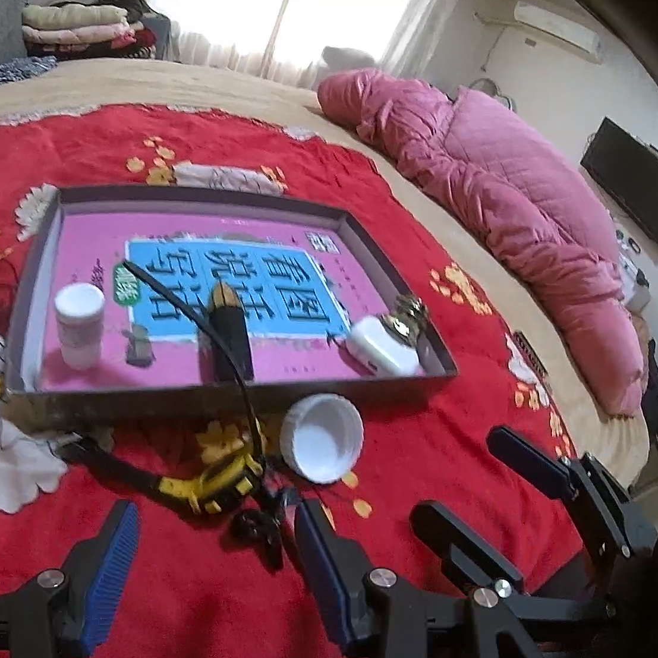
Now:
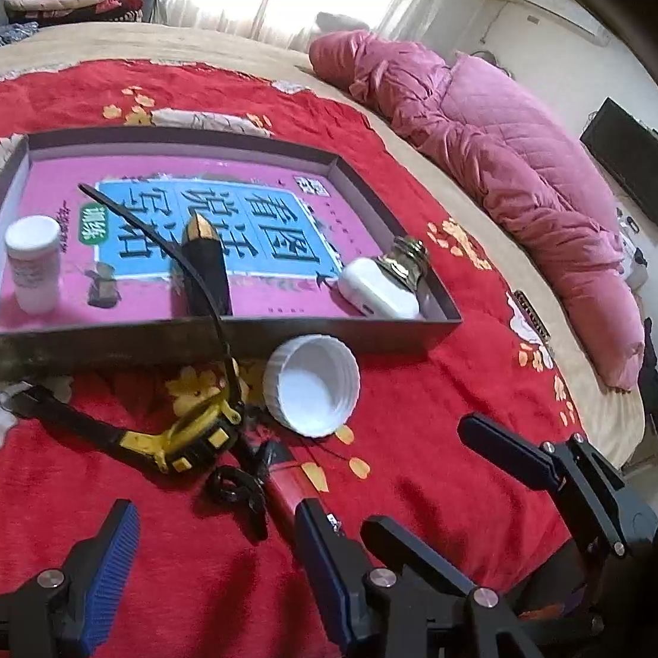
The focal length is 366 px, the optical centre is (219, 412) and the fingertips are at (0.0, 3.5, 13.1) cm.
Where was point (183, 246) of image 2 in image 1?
[209, 314]
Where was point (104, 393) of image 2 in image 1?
[142, 443]
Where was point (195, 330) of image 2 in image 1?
[223, 393]
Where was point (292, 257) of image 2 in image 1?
[305, 317]
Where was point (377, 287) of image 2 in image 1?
[381, 345]
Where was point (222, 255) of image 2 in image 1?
[243, 320]
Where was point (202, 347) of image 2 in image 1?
[227, 404]
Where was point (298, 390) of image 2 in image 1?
[310, 442]
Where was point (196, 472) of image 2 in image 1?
[224, 514]
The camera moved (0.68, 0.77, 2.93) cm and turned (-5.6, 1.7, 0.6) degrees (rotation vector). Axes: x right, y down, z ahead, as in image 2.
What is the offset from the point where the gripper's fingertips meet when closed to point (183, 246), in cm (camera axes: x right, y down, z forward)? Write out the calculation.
Same point in image 1: (209, 314)
Lens distortion: too large to triangulate
Depth by eye ≈ 19.1 cm
Right of the camera ≈ -2.0 cm
Down from the camera ≈ -9.4 cm
Offset = (right, down, depth) - fingertips = (-2.0, -9.4, 19.1) - (0.0, 3.5, 13.1) = (-2.0, -12.9, 6.0) cm
Between the fingers? no
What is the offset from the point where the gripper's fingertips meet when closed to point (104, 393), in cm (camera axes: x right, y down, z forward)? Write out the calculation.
Same point in image 1: (142, 443)
Lens distortion: too large to triangulate
Depth by eye ≈ 17.0 cm
Right of the camera ≈ -5.6 cm
Down from the camera ≈ -0.9 cm
Offset = (right, down, depth) - fingertips = (-5.6, -0.9, 17.0) - (0.0, 3.5, 13.1) = (-5.6, -4.4, 3.9) cm
Between the fingers? no
